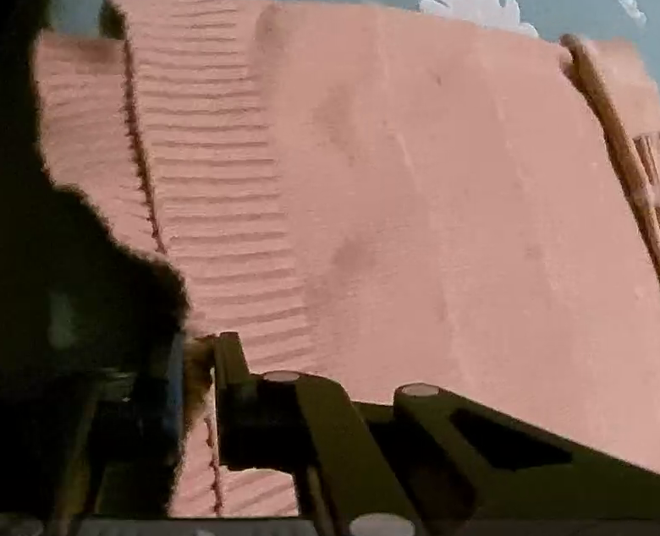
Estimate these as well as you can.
Operator: The spot at pixel (417, 105) nearer to the lens than the spot at pixel (421, 362)? Yes or no?
Robot: No.
Operator: Less than 45cm between the lens and the spot at pixel (426, 42)? Yes or no?
Robot: Yes.
Operator: Estimate how far from the lens the spot at pixel (275, 422) is. I need it in centimetres.
Robot: 9.3cm.
Operator: I want to know how far the spot at pixel (399, 242) is from the camera. I need it in centimetres.
Robot: 22.7cm.
